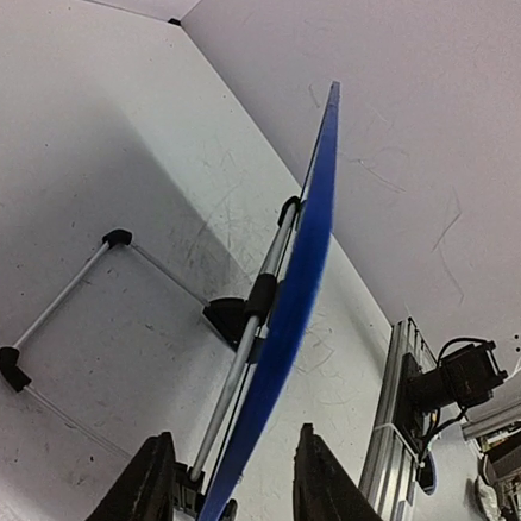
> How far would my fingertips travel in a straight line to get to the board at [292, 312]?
~1.9 in
